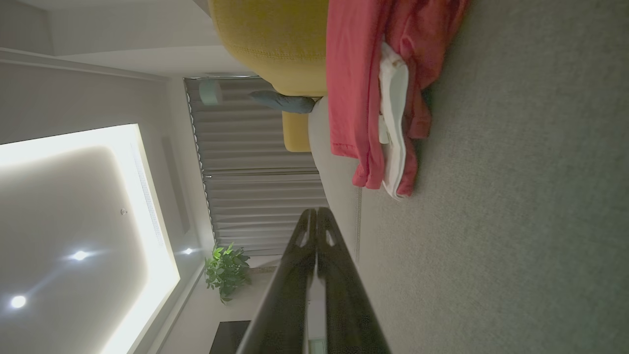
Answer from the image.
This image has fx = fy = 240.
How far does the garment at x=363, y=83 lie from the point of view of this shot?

Around 7.3 in

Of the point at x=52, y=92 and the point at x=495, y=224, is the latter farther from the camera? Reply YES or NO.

NO

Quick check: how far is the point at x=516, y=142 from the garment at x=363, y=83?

Around 4.3 in

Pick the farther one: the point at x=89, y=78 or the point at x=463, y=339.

The point at x=89, y=78

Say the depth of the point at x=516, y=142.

Around 4.8 in

